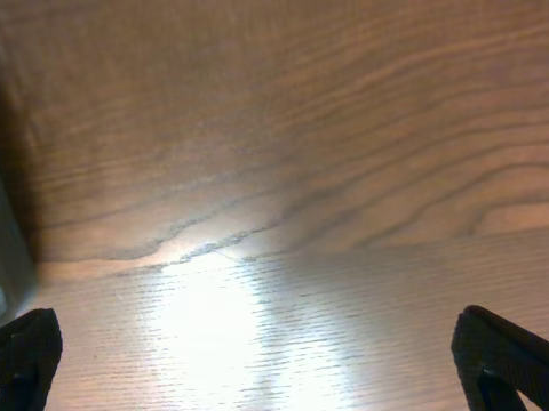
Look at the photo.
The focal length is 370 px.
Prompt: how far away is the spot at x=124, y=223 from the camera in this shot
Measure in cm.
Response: Looks like 27.4 cm.

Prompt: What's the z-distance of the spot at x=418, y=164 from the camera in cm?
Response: Estimated at 24.3 cm.

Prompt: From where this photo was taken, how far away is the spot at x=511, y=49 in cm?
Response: It's about 22.1 cm away.

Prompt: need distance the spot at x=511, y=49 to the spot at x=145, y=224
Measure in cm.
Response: I get 26.2 cm.

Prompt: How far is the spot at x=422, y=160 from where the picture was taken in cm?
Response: Estimated at 24.2 cm.

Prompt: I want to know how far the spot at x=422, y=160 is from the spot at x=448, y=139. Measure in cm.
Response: Just about 2.0 cm.

